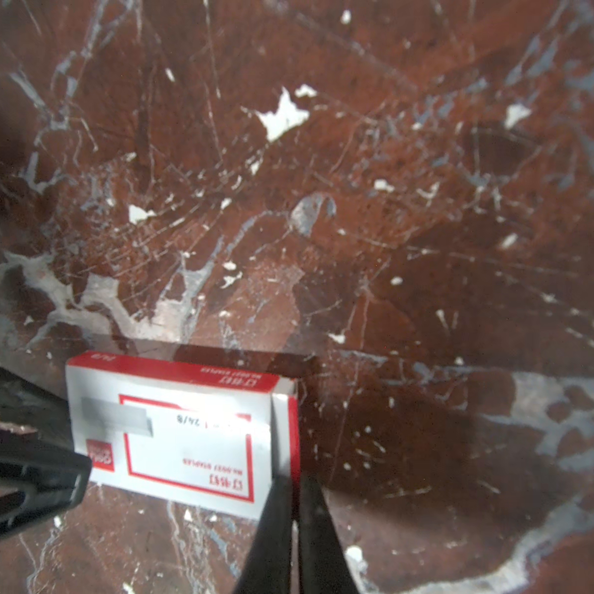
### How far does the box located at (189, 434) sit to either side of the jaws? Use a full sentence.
The arm's lateral step to align the jaws with the box located at (189, 434) is 2.8 centimetres to the left.

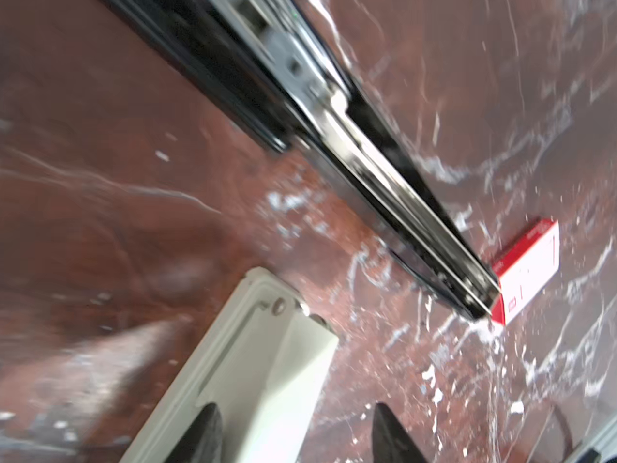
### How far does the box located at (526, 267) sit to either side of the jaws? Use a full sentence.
The arm's lateral step to align the jaws with the box located at (526, 267) is 15.8 centimetres to the right.

